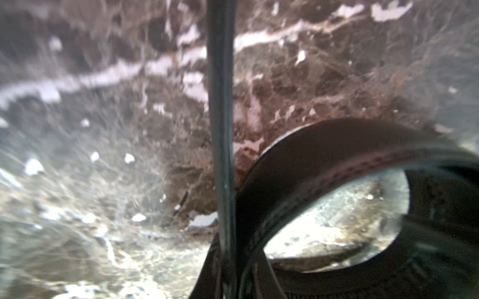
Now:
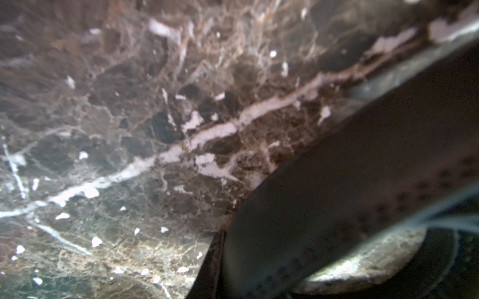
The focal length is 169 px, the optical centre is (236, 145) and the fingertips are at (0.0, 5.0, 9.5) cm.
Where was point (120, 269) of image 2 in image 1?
[56, 212]
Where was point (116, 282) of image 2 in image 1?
[44, 234]
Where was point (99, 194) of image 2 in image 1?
[61, 99]
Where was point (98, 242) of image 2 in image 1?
[38, 167]
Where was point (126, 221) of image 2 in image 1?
[84, 141]
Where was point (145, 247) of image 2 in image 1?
[99, 180]
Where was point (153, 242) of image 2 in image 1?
[111, 174]
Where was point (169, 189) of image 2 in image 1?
[147, 107]
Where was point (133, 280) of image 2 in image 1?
[70, 231]
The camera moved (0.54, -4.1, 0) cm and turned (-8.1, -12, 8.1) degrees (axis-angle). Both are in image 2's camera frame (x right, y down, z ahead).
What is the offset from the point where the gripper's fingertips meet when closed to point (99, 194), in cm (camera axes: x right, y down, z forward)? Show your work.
In image 1: (61, 99)
Lens distortion: small
Without the rotation = (61, 99) rotated by (8.1, 12, -8.1) degrees = (112, 102)
Disparity in y = 102 - 194 = -92 px
Pixels from centre = 102 - 145 = -43 px
Depth = (focal length × move down - pixels from centre × move ahead) / disparity = (169 × (-4.1) - (-43) × 0) / (-92) = (-692.9 - 0) / (-92) = -692.9 / (-92) = 7.5 cm
Right of the camera ≈ -6.1 cm
Down from the camera ≈ 2.0 cm
Offset = (right, down, depth) - fingertips = (-6.1, 2.0, 7.5) - (0.0, 5.0, 9.5) = (-6.1, -3.0, -2.0) cm
If I closed now, would that point be between the fingertips? no
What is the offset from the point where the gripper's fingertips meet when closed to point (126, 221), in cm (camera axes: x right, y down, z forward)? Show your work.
In image 1: (84, 141)
Lens distortion: small
Without the rotation = (84, 141) rotated by (8.1, 12, -8.1) degrees = (137, 136)
Disparity in y = 136 - 221 = -85 px
Pixels from centre = 136 - 145 = -9 px
Depth = (focal length × move down - pixels from centre × move ahead) / disparity = (169 × (-4.1) - (-9) × 0) / (-85) = (-692.9 - 0) / (-85) = -692.9 / (-85) = 8.2 cm
Right of the camera ≈ -5.3 cm
Down from the camera ≈ 3.4 cm
Offset = (right, down, depth) - fingertips = (-5.3, 3.4, 8.2) - (0.0, 5.0, 9.5) = (-5.3, -1.6, -1.3) cm
If I closed now, would that point be between the fingertips? no
